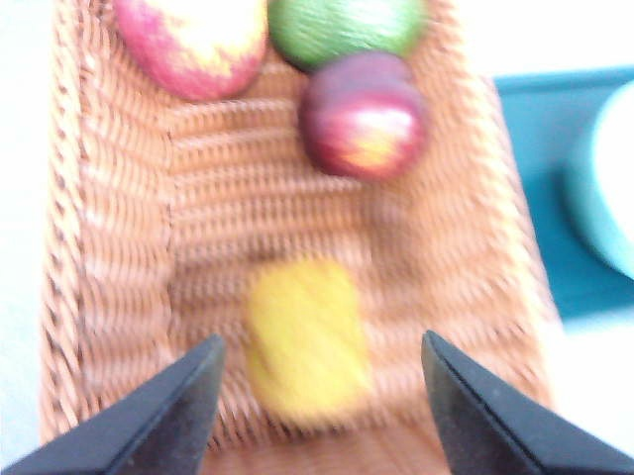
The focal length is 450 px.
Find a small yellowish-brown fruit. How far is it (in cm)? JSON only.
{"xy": [305, 341], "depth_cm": 17.9}
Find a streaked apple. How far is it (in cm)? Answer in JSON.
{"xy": [193, 45], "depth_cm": 20.4}
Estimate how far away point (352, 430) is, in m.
0.21
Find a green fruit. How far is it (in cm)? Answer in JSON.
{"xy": [342, 25], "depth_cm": 22.2}
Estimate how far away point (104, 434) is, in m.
0.08
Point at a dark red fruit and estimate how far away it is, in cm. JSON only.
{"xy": [364, 115], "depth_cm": 20.3}
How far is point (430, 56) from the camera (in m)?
0.23
